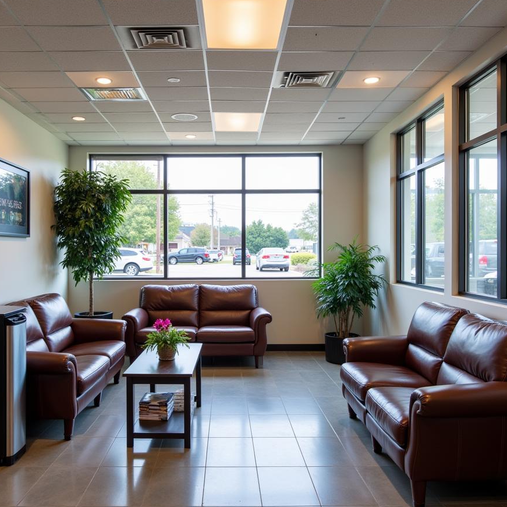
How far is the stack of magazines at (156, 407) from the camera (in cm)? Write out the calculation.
Endpoints: (138, 406), (174, 406)
Actual size ≈ 28.3 cm
Size in pixels = 174 − 138 = 36 px
Focal length ≈ 430 px
Distance = focal length × actual size / size in pixels = 430 × 28.3 / 36 = 338.0 cm
